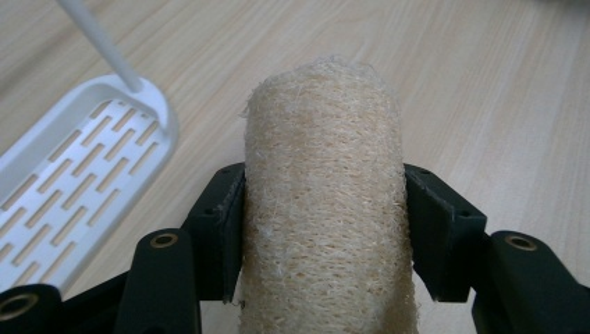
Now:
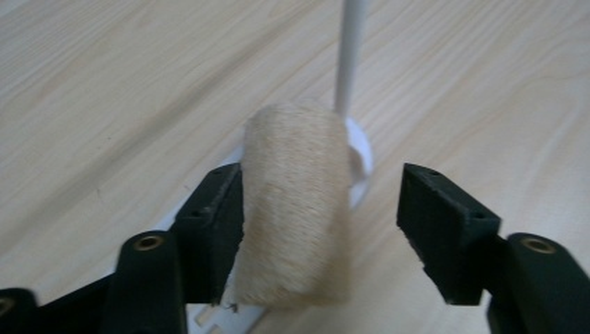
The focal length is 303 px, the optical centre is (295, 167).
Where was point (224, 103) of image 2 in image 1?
[35, 89]
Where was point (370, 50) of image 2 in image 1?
[184, 19]
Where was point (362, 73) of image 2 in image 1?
[175, 41]
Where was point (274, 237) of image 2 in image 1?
moved
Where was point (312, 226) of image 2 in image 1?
moved
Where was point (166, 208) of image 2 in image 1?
out of view
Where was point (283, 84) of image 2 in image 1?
[96, 62]
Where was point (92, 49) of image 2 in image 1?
out of view
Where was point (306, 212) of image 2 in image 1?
moved
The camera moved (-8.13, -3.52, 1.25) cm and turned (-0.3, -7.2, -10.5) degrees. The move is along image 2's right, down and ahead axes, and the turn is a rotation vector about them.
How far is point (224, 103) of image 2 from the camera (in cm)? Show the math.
Match in image 1: (35, 89)
Lens distortion: small
Corrected for the turn = (35, 89) rotated by (0.3, 7.2, 10.5) degrees = (111, 55)
Parallax in x = 111 - 224 = -113 px
Pixels from centre = 111 - 295 = -184 px
Depth = (focal length * move right - pixels from centre * move ahead) / parallax = (303 * (-8.13) - (-184) * 1.25) / (-113) = (-2463.39 - (-230)) / (-113) = -2233.39 / (-113) = 19.8 cm
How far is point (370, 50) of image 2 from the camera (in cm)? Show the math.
Match in image 1: (184, 19)
Lens distortion: small
Corrected for the turn = (184, 19) rotated by (0.3, 7.2, 10.5) degrees = (253, 8)
Parallax in x = 253 - 370 = -117 px
Pixels from centre = 253 - 295 = -42 px
Depth = (focal length * move right - pixels from centre * move ahead) / parallax = (303 * (-8.13) - (-42) * 1.25) / (-117) = (-2463.39 - (-52.5)) / (-117) = -2410.89 / (-117) = 20.6 cm
